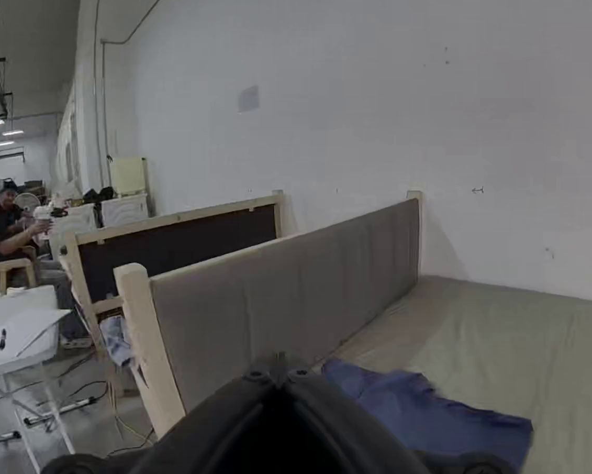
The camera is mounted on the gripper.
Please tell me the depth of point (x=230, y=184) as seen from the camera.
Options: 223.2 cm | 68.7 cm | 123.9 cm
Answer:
223.2 cm
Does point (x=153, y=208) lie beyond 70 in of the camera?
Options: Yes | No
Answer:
Yes
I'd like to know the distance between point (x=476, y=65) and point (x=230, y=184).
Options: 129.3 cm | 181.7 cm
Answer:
181.7 cm
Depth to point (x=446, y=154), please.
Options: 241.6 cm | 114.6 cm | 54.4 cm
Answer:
114.6 cm
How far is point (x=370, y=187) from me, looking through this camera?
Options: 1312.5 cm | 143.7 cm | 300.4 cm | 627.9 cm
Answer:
143.7 cm
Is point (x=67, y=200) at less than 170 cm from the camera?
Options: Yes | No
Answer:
No
